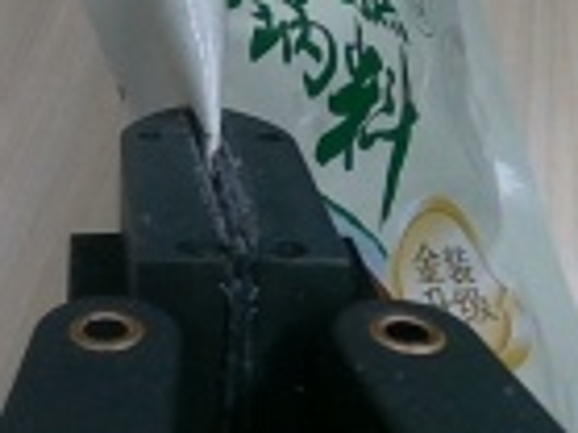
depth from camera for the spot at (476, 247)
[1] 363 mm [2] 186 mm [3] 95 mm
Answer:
[2] 186 mm
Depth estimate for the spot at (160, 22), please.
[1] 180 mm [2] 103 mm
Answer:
[2] 103 mm
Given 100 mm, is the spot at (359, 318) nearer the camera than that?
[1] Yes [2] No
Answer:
[1] Yes
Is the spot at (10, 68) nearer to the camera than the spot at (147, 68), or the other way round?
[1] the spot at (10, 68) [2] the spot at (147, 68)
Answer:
[2] the spot at (147, 68)
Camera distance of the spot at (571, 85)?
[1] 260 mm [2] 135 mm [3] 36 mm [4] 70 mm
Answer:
[1] 260 mm
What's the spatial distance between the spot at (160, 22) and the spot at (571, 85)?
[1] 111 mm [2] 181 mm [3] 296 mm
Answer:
[2] 181 mm
